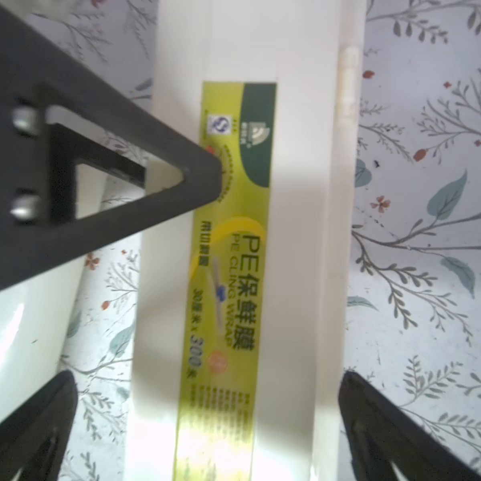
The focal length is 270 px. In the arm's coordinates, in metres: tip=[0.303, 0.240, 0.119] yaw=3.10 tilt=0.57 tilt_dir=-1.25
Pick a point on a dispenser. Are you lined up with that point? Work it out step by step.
Dispenser: pixel (302, 250)
Going straight down, the gripper lands at: (215, 376)
Offset right in the picture ≈ 0.033 m
Offset up in the picture ≈ 0.046 m
Picture right, in the arm's axes = (cos(yaw), sin(yaw)) = (cos(3.10), sin(3.10)) = (-0.999, 0.042)
Picture up, in the arm's axes = (-sin(yaw), cos(yaw)) = (-0.042, -0.999)
Move = offset right · picture right + offset up · picture up = 0.033 · (-0.999, 0.042) + 0.046 · (-0.042, -0.999) = (-0.035, -0.045) m
New position = tip + move = (0.303, 0.240) + (-0.035, -0.045) = (0.268, 0.195) m
Distance to move = √((-0.035)² + (-0.045)²) = 0.057 m
Lined up (within 0.02 m)? 0.057 ≥ 0.02, so no
